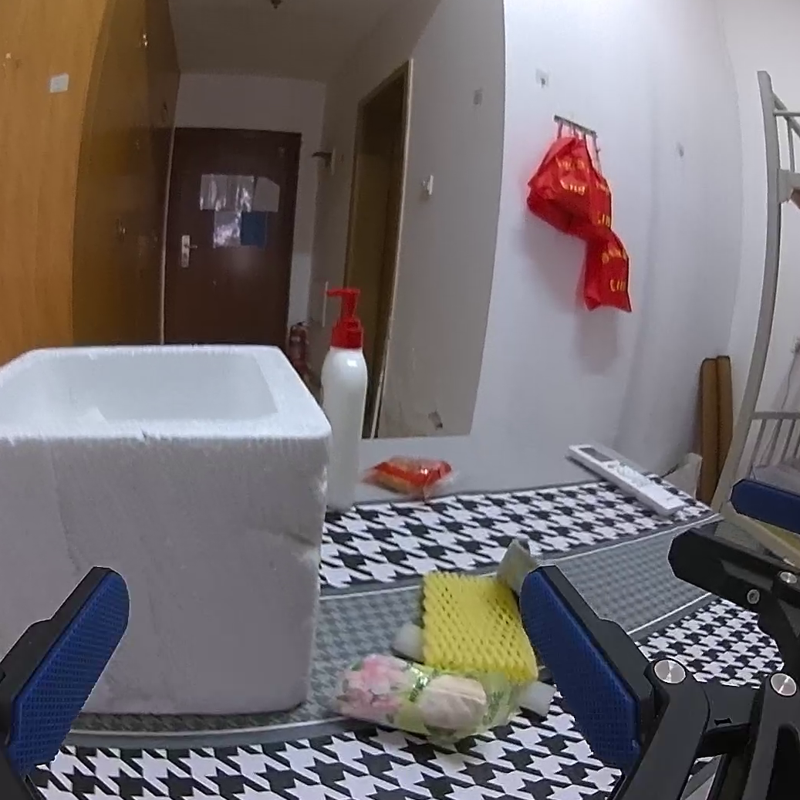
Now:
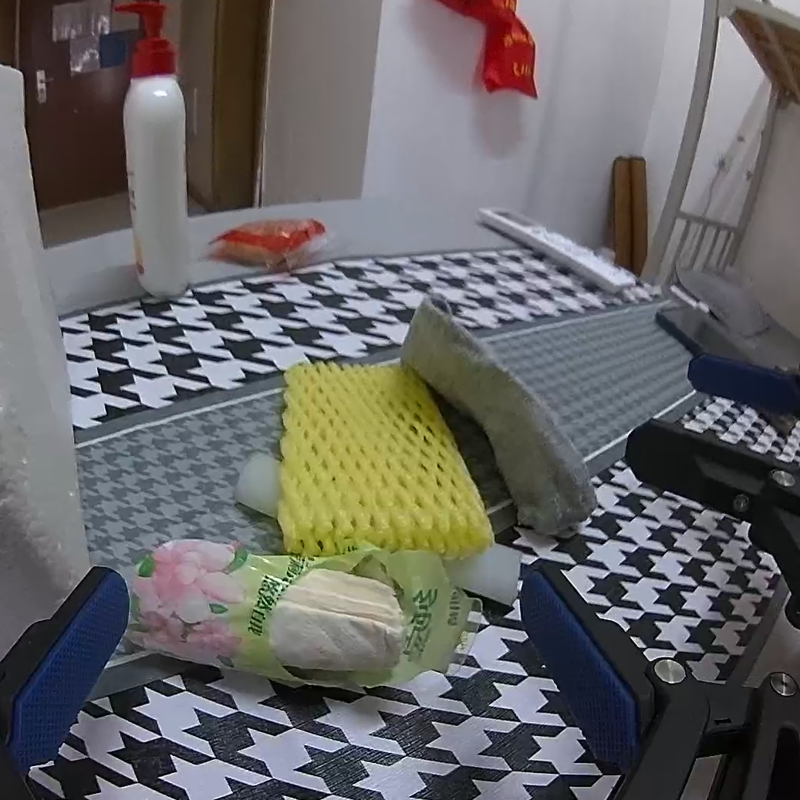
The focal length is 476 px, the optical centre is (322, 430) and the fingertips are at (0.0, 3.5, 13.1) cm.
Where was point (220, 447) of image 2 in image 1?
[382, 617]
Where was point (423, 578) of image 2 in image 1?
[497, 687]
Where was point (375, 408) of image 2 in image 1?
[479, 602]
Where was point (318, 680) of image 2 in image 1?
[434, 737]
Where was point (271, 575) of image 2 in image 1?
[424, 674]
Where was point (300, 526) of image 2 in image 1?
[435, 657]
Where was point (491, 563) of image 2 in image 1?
[535, 690]
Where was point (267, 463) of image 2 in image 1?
[412, 628]
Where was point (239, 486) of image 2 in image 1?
[394, 640]
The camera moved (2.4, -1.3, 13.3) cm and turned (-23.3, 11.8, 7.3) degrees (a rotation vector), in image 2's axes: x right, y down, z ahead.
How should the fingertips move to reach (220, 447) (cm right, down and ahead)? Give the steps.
In image 1: (382, 617)
Lens distortion: too large to triangulate
Depth ≈ 19.8 cm
Right of the camera = (x - centre x) * depth / focal length = (220 - 322) * 19.8 / 476 = -4.2 cm
Down from the camera = (y - centre y) * depth / focal length = (447 - 430) * 19.8 / 476 = 0.7 cm
From the fingertips = (right, down, depth) - fingertips = (-4.2, 0.7, 19.8) - (0.0, 3.5, 13.1) = (-4.2, -2.8, 6.7) cm
If I closed now, would that point be between the fingertips? no
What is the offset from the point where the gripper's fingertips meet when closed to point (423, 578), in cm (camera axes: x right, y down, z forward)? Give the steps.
In image 1: (497, 687)
Lens distortion: too large to triangulate
Depth ≈ 11.6 cm
Right of the camera ≈ 2.6 cm
Down from the camera ≈ 3.8 cm
From the fingertips = (right, down, depth) - fingertips = (2.6, 3.8, 11.6) - (0.0, 3.5, 13.1) = (2.6, 0.3, -1.5) cm
If I closed now, would that point be between the fingertips? maybe
